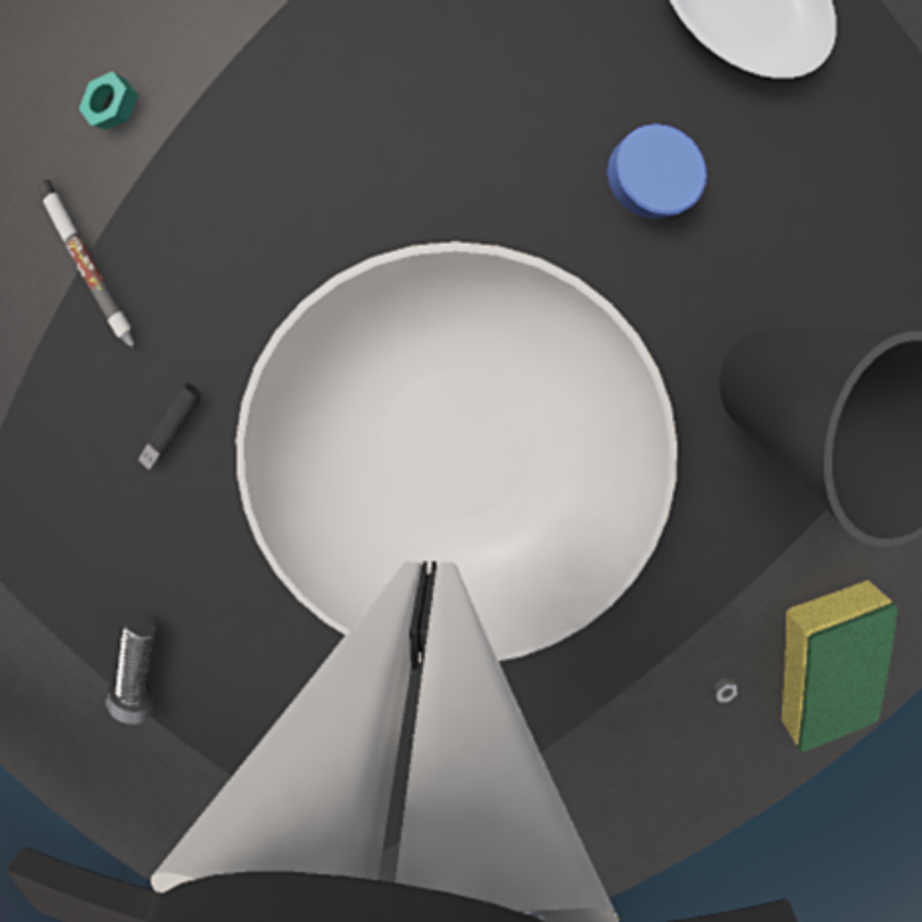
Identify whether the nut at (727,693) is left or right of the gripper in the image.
right
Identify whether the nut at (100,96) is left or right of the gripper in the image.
left
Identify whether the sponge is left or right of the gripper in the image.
right
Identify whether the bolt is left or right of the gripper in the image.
left
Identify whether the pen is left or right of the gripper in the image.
left
